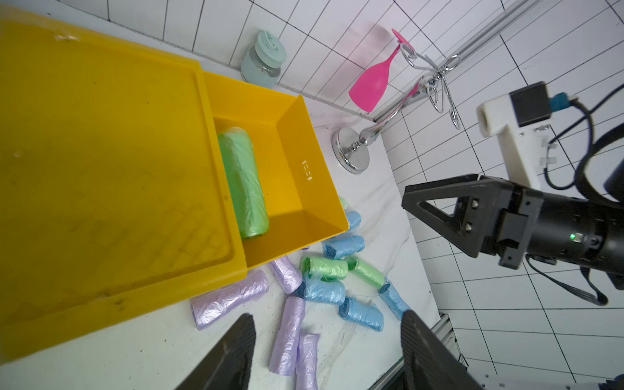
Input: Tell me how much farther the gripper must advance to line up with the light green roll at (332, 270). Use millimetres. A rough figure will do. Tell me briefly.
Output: Roughly 289 millimetres.
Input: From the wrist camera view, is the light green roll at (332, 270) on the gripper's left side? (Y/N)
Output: N
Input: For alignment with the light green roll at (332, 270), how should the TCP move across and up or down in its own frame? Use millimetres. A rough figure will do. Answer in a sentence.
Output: It's 22 millimetres right and 257 millimetres down.
